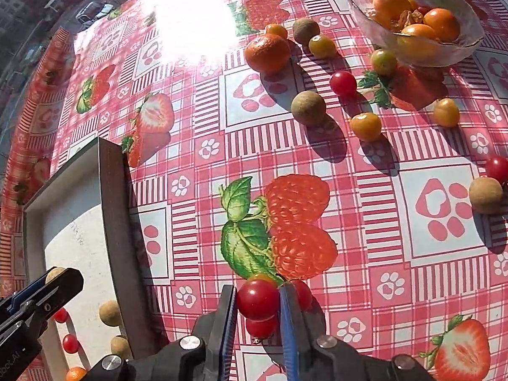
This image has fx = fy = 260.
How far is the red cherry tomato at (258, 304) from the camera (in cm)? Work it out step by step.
Real size ≈ 1.9 cm
Edges: (255, 279), (261, 320)
Size in pixels = sqrt((261 - 255)^2 + (320 - 279)^2) = 41 px
Depth = focal length * real size / size in pixels = 260 * 1.9 / 41 = 12.0 cm
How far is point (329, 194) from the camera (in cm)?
17.6
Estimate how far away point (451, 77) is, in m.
0.149
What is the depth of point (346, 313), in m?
0.162
